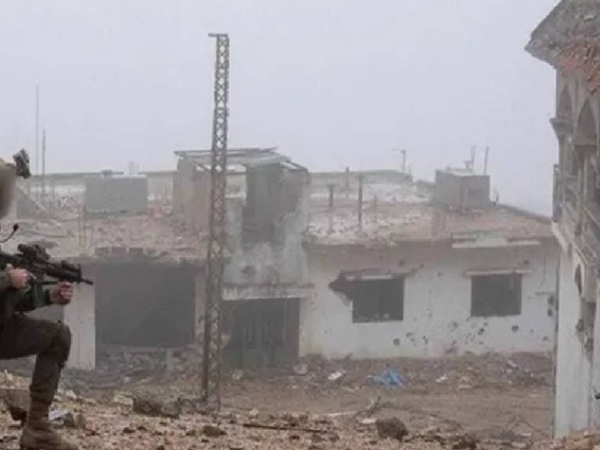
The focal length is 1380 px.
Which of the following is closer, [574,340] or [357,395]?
[574,340]

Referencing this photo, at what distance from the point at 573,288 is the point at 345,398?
713 cm

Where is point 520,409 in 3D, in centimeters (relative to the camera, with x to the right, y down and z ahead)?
(441, 369, 2736)

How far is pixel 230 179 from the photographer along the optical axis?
112ft

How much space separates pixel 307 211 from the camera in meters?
31.2

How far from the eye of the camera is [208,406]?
79.8 feet

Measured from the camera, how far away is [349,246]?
3075 centimetres

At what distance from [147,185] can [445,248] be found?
8.08 m

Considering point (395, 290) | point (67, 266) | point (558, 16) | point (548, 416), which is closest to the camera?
point (67, 266)

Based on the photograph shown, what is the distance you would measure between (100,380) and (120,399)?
14293 mm

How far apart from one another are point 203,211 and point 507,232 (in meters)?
7.01

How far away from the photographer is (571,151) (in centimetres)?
2232

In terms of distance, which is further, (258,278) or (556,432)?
(258,278)

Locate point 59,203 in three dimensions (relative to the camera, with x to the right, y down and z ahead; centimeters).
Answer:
(-619, -56, 3598)

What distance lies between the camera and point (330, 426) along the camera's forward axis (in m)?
11.4

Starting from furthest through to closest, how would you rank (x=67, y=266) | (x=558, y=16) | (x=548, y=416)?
(x=548, y=416) > (x=558, y=16) > (x=67, y=266)

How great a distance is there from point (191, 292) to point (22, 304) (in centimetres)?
2377

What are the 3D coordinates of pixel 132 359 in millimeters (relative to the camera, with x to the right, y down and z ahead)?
(-3637, 2931, 30252)

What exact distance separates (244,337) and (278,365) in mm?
990

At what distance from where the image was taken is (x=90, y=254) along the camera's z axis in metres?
29.7

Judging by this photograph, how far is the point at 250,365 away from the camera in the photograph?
30.7 m

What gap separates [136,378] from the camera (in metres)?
29.3
